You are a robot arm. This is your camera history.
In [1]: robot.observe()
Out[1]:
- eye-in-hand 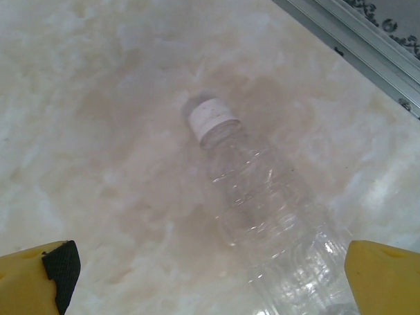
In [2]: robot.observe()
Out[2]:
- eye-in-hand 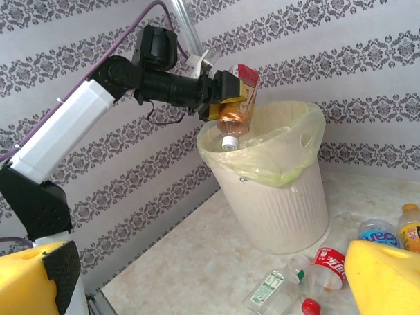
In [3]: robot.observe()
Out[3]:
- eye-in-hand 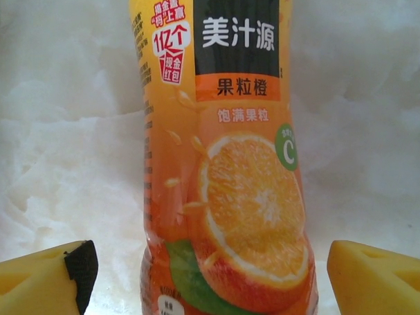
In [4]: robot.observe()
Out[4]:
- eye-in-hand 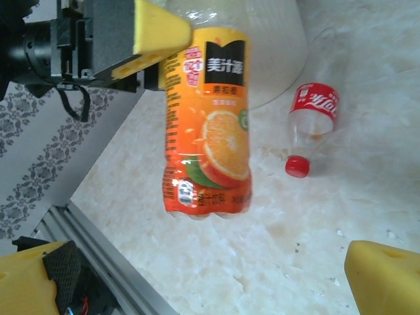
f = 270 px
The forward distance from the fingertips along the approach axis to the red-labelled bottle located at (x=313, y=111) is 0.273 m.
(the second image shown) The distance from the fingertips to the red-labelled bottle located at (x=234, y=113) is 0.433 m.
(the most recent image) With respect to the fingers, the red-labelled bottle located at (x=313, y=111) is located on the right.
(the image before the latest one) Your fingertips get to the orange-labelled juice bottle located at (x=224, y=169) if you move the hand 0.003 m right, 0.034 m up and 0.001 m back.
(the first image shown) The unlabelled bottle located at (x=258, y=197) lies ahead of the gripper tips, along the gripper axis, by 0.101 m.
